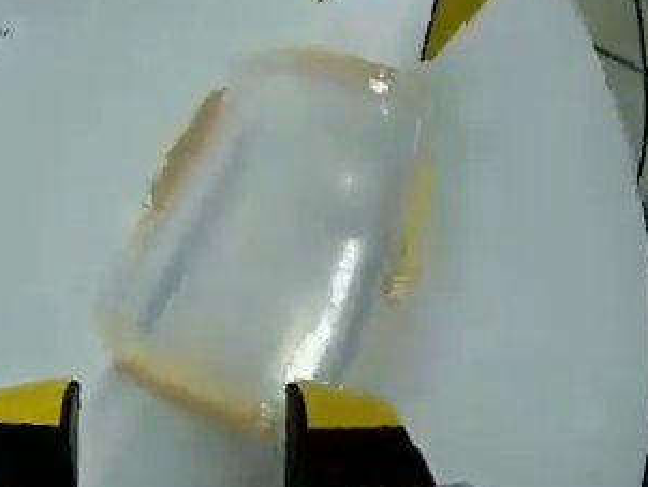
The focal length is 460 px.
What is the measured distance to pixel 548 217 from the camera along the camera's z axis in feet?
0.947

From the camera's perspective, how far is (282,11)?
362mm

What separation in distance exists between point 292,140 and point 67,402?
234mm

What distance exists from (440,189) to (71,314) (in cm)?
23.4

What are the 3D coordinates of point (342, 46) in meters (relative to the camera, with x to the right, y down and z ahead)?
(0.021, -0.156, 0.346)

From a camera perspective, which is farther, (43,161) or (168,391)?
(43,161)

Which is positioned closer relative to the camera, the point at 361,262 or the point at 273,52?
the point at 361,262

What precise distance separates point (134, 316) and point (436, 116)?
0.243 m

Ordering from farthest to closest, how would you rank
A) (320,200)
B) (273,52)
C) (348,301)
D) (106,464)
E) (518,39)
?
(518,39) → (273,52) → (320,200) → (348,301) → (106,464)

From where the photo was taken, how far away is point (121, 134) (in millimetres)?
280

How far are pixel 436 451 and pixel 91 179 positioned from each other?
26.2 cm

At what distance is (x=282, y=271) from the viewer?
0.819ft

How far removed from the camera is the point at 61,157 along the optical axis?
0.265 meters

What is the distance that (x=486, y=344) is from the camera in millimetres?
243

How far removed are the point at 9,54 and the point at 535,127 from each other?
0.459 m

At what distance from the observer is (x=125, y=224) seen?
249 mm

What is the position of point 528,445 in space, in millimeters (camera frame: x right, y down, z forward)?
(122, 112, 218)

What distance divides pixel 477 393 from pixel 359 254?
10.5 centimetres

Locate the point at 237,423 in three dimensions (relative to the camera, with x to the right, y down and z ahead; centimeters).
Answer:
(-3.7, 8.9, 20.8)

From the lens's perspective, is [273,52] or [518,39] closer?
[273,52]

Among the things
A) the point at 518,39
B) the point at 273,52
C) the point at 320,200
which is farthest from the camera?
the point at 518,39

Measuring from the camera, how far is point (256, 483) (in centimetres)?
19.6

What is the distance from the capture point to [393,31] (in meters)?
0.363
